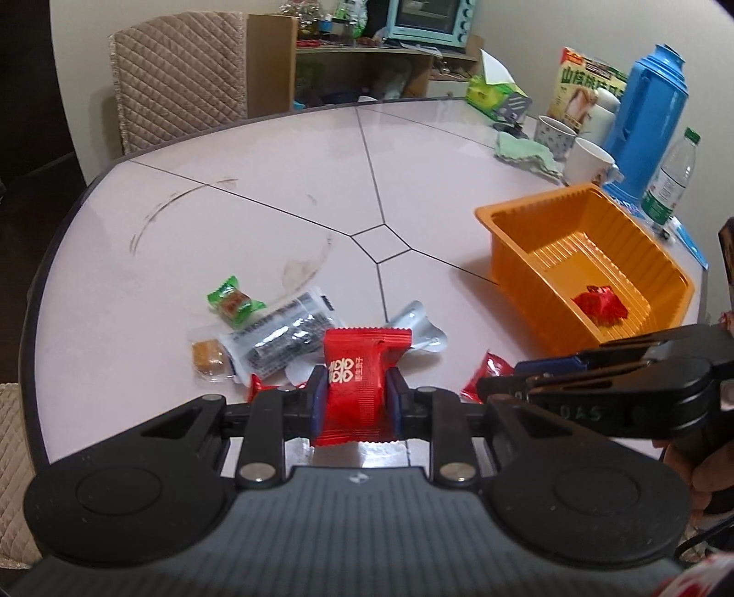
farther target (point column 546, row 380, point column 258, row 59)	Point column 258, row 59.
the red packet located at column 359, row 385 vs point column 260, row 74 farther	Point column 260, row 74.
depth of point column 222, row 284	11 in.
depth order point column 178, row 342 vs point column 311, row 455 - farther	Point column 178, row 342.
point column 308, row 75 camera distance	49 in.
